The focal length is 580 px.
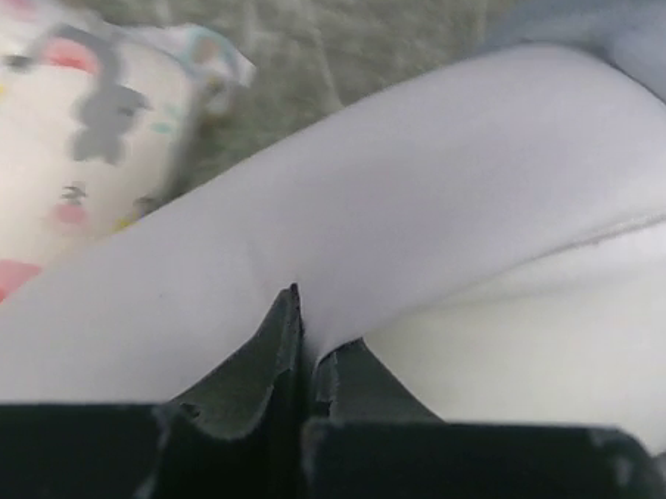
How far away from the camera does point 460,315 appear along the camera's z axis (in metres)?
0.14

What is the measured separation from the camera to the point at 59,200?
0.983 ft

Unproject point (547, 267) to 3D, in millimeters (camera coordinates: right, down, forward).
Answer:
(50, 4, 134)

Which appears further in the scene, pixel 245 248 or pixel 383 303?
pixel 245 248

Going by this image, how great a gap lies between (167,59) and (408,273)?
0.856 feet

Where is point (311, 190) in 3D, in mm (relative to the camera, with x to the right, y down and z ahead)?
(-6, -16, 153)

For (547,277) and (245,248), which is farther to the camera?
(245,248)

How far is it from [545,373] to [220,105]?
31.4 centimetres

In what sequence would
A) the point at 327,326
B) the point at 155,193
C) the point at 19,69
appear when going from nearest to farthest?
the point at 327,326, the point at 19,69, the point at 155,193

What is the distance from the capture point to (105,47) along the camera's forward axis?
0.31 metres

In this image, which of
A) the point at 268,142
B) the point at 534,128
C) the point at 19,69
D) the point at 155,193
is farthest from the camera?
the point at 268,142

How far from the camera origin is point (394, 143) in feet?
0.49

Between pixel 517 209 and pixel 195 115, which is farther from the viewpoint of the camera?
pixel 195 115

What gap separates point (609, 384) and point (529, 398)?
0.02m

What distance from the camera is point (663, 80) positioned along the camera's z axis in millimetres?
141

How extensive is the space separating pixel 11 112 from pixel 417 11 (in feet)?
1.04

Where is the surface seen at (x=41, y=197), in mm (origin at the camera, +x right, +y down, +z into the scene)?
(-149, -26, 295)

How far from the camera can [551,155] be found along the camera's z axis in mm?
137

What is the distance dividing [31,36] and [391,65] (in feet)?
0.87

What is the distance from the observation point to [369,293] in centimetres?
12.7

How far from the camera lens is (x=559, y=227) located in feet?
0.43

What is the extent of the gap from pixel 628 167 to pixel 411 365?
7.0 cm

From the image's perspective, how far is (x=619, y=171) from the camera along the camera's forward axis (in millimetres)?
134
